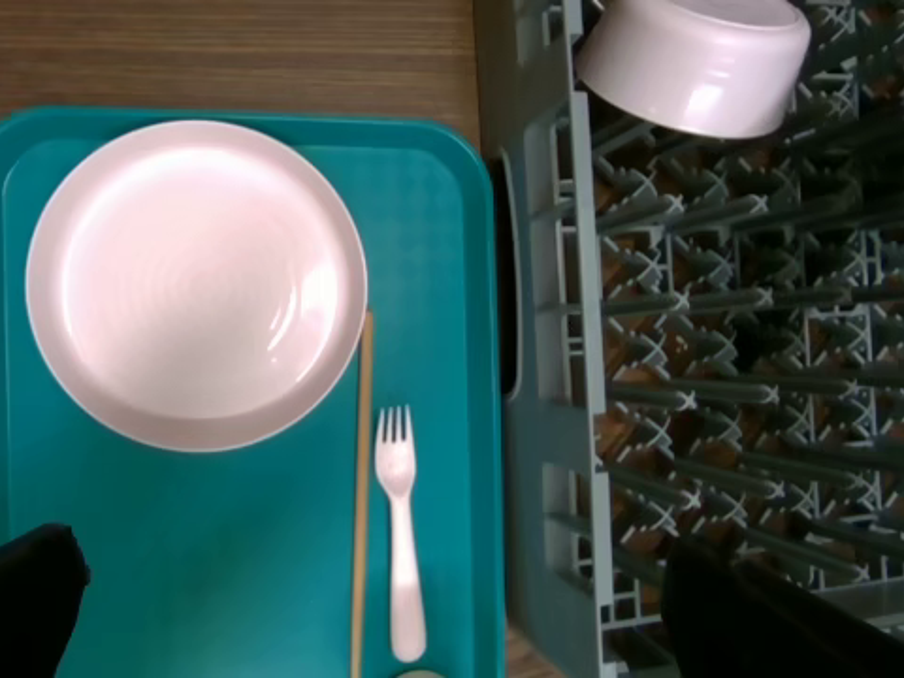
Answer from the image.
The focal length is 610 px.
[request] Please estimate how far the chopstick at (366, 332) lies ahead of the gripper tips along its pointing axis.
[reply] 26.9cm.
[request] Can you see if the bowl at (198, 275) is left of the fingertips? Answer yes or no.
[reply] Yes.
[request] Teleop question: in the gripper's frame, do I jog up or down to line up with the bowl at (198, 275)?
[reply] Down.
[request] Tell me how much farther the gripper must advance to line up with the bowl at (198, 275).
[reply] 26.9cm.
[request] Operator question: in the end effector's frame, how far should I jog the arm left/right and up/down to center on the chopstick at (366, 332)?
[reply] Left 0.5cm, down 8.9cm.
